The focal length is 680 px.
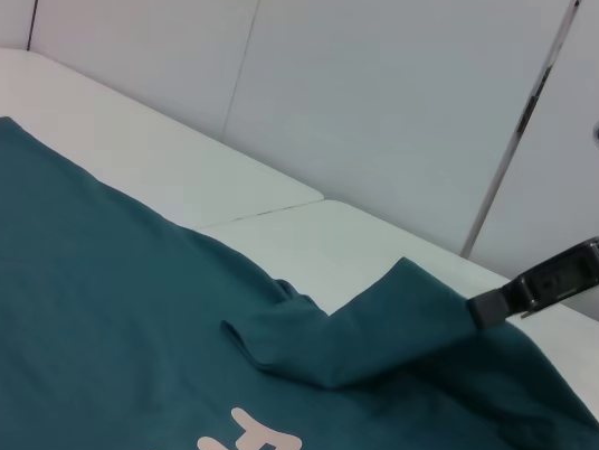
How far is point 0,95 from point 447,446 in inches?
27.01

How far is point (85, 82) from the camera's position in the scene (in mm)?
1046

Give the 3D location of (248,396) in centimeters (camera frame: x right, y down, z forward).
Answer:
(-3.1, 10.5, 41.6)

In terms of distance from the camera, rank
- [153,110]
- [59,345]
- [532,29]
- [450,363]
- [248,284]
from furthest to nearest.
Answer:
[153,110] > [532,29] > [248,284] > [450,363] > [59,345]

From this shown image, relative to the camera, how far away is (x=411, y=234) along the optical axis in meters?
0.86

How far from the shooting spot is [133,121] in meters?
0.94

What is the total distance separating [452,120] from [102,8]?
565mm

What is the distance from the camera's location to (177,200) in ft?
2.31

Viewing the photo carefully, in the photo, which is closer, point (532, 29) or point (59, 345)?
point (59, 345)

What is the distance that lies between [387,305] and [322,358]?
5.7 centimetres

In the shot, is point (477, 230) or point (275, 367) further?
point (477, 230)

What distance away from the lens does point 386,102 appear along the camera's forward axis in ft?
2.84

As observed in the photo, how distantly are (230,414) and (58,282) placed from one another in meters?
0.16

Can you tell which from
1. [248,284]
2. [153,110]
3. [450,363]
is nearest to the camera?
[450,363]

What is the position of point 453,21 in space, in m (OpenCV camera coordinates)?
(0.180, -0.238, 0.812)

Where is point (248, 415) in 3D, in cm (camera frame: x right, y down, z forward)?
(-3.0, 11.2, 39.8)

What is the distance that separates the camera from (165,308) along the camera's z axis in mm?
482

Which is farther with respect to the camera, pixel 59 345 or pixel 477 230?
pixel 477 230

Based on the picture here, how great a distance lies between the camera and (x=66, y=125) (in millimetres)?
819

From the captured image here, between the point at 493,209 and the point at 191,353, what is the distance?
0.50m

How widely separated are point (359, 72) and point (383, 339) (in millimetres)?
508

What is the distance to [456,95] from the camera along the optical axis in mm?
824

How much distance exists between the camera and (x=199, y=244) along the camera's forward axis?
0.59 m
